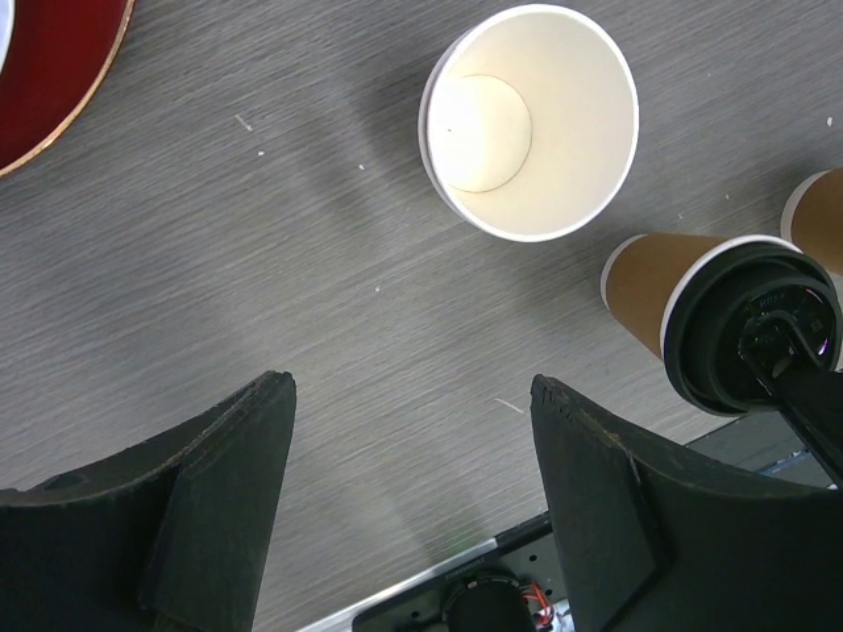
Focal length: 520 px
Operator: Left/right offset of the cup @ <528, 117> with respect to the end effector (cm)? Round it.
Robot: Right: 6 cm
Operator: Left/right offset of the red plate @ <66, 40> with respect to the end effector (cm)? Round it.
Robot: Left: 17 cm
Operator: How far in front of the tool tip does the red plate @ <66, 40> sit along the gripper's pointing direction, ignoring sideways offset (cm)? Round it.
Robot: 18 cm
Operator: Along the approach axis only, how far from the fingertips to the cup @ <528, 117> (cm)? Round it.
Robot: 18 cm
